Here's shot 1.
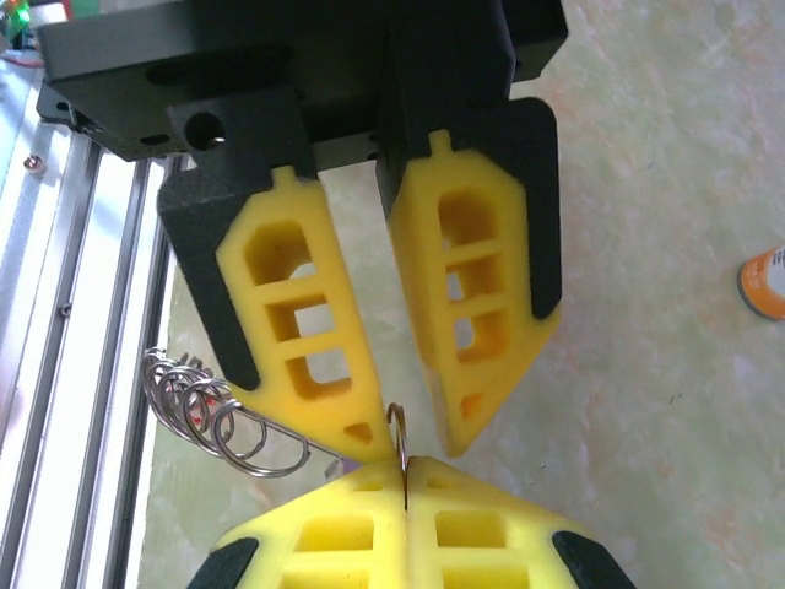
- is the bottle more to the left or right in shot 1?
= right
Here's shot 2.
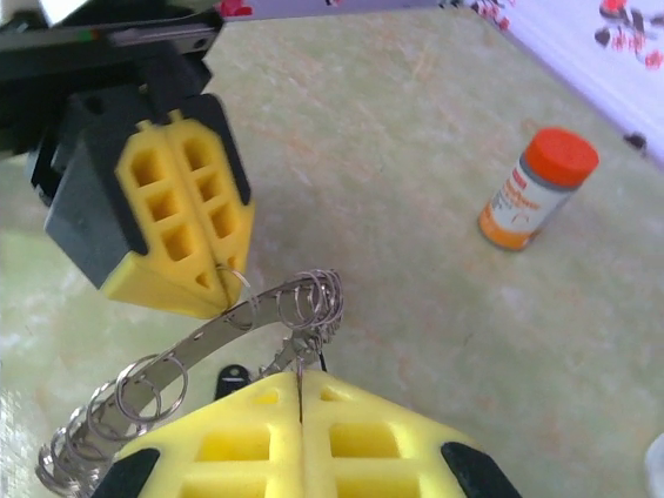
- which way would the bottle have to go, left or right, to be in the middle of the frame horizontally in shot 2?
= left
